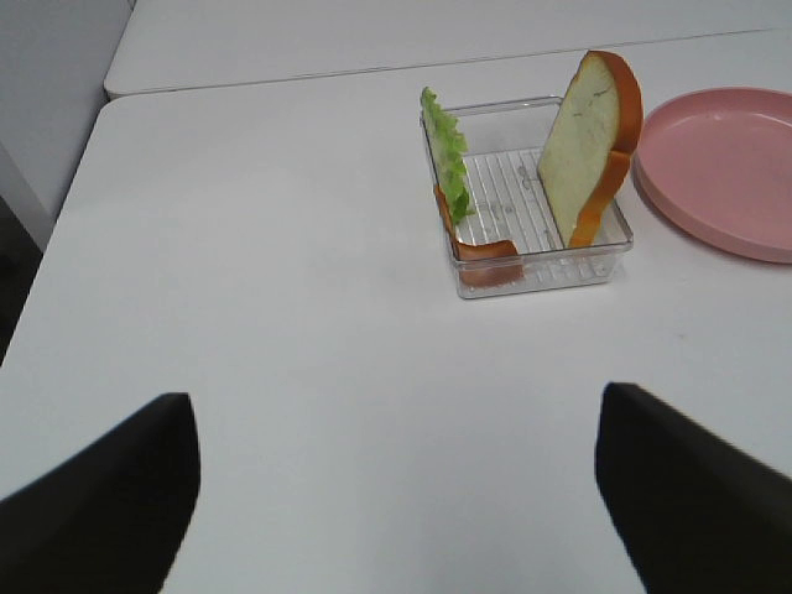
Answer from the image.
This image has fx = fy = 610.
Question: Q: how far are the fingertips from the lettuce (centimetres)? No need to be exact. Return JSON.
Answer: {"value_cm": 38}

